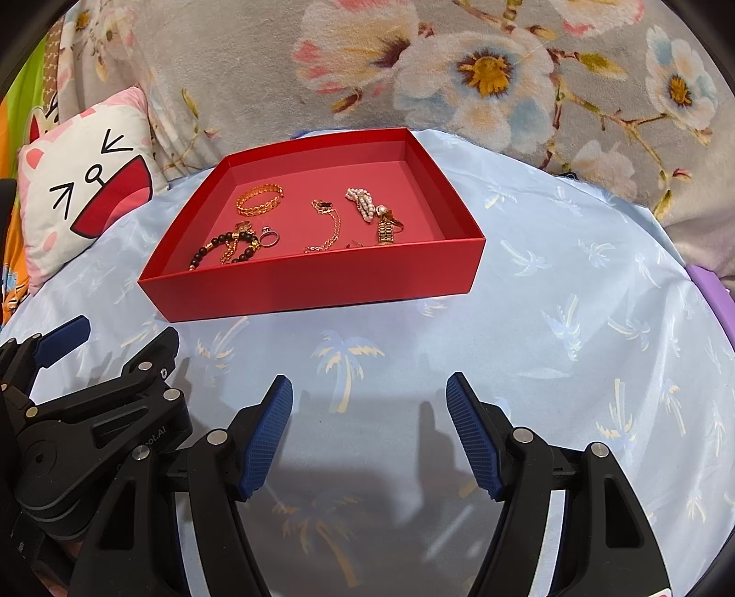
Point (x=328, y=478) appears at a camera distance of 12 cm.
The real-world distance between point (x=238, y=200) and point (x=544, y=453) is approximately 35 cm.
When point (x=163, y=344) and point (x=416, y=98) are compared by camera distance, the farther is point (x=416, y=98).
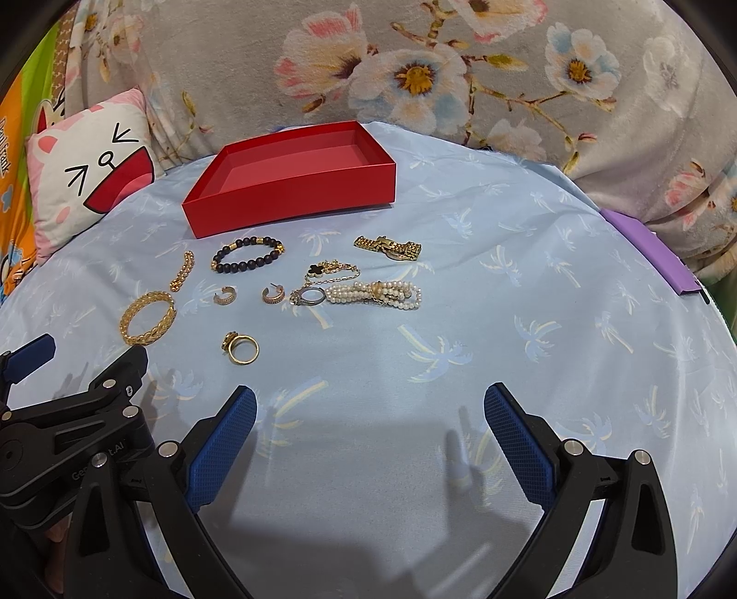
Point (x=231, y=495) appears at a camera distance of 11 cm.
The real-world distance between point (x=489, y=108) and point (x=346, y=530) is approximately 60 cm.
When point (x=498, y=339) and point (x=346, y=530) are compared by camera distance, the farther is point (x=498, y=339).
